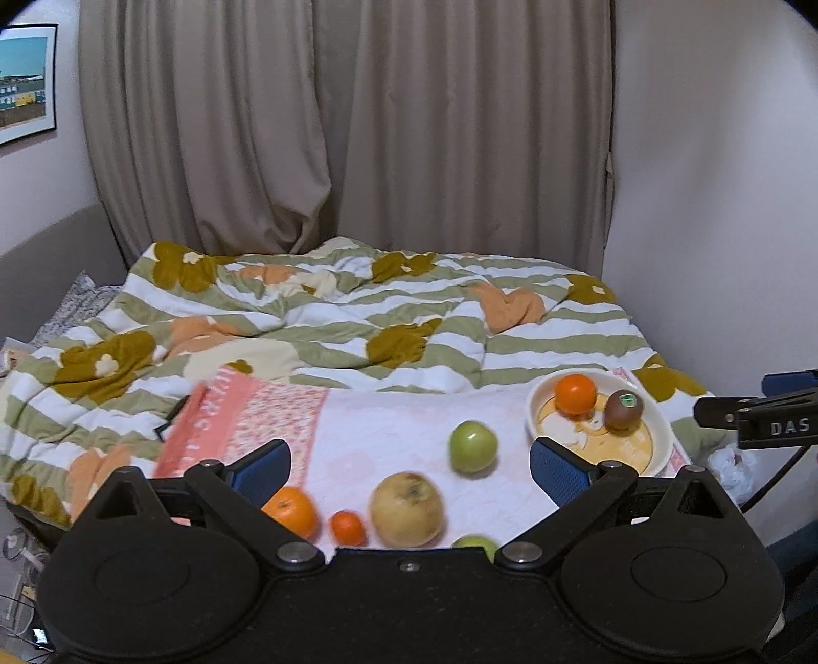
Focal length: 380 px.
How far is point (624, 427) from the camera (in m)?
0.421
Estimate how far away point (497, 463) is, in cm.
41.7
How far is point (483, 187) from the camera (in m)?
1.374
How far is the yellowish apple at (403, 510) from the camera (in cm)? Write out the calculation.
True span ~ 6.9 cm
Edges: (368, 515), (444, 505)
Apparent span = sqrt((444 - 368)**2 + (515 - 505)**2) = 77 px
Depth = focal length * true span / apparent span = 380 * 6.9 / 77 = 34.1 cm
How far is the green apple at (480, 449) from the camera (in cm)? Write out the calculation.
True span ~ 5.4 cm
Edges: (448, 449), (498, 449)
Apparent span = 498 - 448 = 50 px
Depth = focal length * true span / apparent span = 380 * 5.4 / 50 = 41.0 cm
